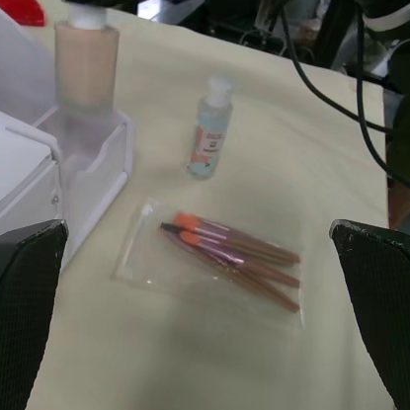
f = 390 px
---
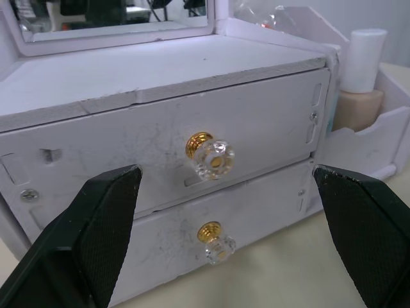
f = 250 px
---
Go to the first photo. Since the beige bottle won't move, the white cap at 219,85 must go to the left in the image to meet it.
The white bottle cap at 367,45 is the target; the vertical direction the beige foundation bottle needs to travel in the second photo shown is up.
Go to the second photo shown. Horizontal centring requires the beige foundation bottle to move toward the left.
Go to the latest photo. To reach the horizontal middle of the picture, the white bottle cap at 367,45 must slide left.
